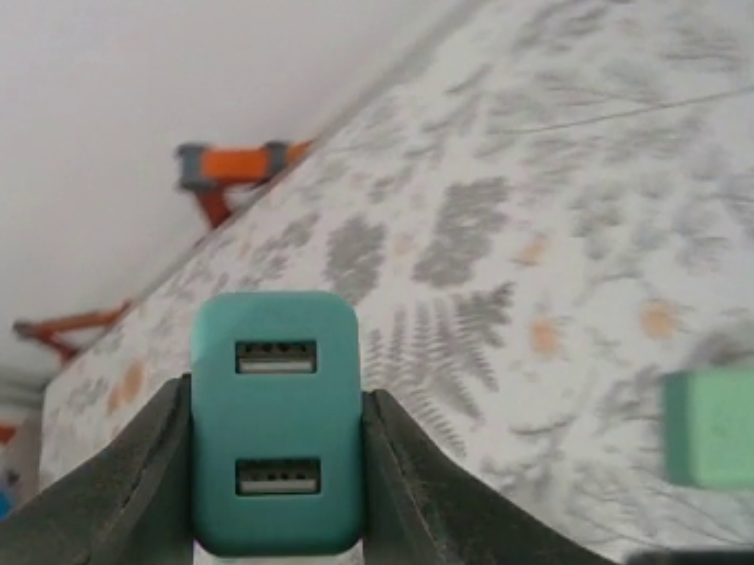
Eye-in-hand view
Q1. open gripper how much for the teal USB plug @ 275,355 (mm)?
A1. 24

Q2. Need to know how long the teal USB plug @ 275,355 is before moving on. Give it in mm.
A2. 38

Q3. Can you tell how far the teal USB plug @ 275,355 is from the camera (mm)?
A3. 130

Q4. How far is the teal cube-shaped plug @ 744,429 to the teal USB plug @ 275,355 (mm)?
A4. 222

